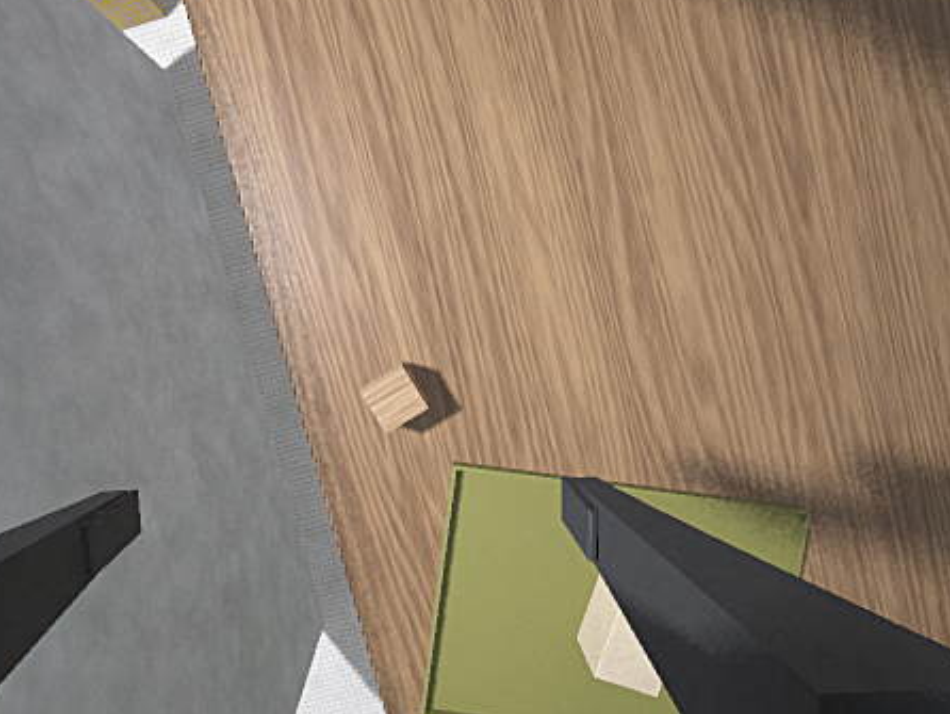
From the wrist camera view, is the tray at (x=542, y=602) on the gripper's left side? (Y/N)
N
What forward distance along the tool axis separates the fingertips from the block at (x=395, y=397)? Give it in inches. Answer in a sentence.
Measured along the approach axis, the fingertips are short of the block at (x=395, y=397) by 11.0 inches.
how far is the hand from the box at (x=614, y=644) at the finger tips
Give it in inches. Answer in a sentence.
The box at (x=614, y=644) is located 14.5 inches from the end effector's fingertips.
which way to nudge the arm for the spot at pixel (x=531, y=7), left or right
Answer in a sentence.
To line up with the spot at pixel (x=531, y=7), the gripper must shift right.
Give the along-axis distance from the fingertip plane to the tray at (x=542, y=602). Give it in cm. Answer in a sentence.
Ignoring sideways offset, the tray at (x=542, y=602) is ahead of the fingertips along the gripper's axis by 30.1 centimetres.
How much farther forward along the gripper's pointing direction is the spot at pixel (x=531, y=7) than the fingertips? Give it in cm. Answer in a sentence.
Looking down the gripper's axis, the fingertips are behind the spot at pixel (x=531, y=7) by 32.5 centimetres.
